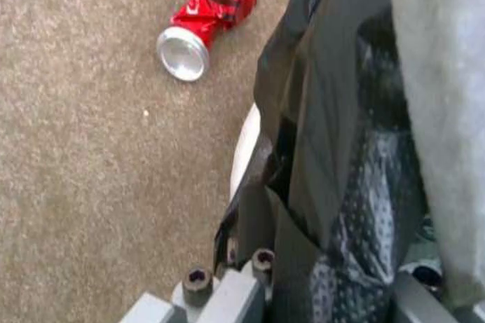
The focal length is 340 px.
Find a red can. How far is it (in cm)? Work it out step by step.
Position in the image: (207, 13)
Endpoints: (188, 1), (226, 31)
Size in pixels = √((226 − 188)² + (31 − 1)²) = 48 px
Physical size ≈ 5.0 cm
Distance from the camera = focal length × physical size ÷ size in pixels = 340 × 5.0 ÷ 48 = 35.4 cm
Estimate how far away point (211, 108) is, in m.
0.38
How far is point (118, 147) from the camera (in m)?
0.34
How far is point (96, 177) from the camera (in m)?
0.33
